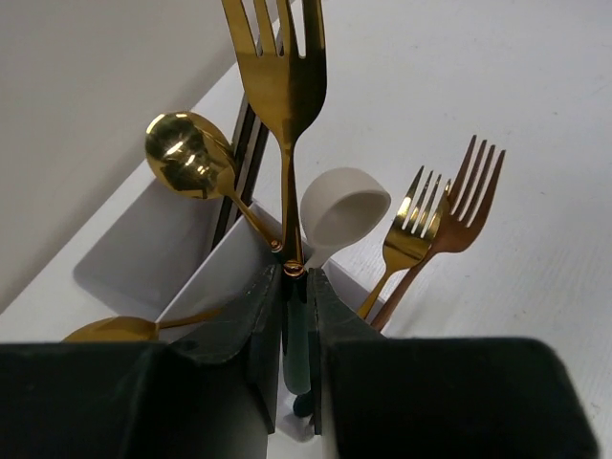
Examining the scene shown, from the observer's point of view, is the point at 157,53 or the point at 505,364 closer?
the point at 505,364

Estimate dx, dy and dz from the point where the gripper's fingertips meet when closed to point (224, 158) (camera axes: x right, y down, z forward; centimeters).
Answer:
(-3.7, -5.5, 4.1)

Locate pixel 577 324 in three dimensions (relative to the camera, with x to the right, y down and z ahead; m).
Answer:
(0.195, 0.065, 0.269)

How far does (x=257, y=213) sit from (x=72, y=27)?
0.728 ft

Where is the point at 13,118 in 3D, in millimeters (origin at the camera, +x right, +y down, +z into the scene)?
(-225, -89, 282)

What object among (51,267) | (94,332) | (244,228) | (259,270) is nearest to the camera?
(94,332)

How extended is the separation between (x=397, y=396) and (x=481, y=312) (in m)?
0.284

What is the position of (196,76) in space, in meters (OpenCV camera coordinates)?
(-0.124, -0.174, 0.411)

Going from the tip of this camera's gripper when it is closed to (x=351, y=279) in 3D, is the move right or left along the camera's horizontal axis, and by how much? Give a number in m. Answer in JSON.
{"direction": "right", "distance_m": 0.031}

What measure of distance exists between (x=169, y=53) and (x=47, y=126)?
0.136 meters

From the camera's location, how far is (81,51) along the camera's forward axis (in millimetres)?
299

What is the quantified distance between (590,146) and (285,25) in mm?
334

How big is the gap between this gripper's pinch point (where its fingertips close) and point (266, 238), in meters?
0.082

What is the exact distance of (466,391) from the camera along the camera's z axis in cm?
3.1

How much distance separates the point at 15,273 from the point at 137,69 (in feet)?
0.722

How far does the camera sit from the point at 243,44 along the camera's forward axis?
0.347ft

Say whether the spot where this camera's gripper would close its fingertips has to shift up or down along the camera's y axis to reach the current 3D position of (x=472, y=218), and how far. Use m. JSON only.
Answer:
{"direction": "up", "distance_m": 0.025}

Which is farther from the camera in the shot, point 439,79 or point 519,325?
point 439,79

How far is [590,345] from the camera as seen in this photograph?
26.3cm

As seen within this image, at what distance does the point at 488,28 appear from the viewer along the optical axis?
1.287ft

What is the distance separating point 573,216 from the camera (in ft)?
0.985

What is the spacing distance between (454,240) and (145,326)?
0.166 meters

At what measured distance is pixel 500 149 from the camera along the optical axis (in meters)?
0.334

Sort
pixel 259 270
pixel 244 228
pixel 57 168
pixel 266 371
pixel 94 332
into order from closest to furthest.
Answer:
pixel 266 371 < pixel 94 332 < pixel 244 228 < pixel 259 270 < pixel 57 168

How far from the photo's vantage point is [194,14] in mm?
370

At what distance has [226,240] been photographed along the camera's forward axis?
21.1 centimetres
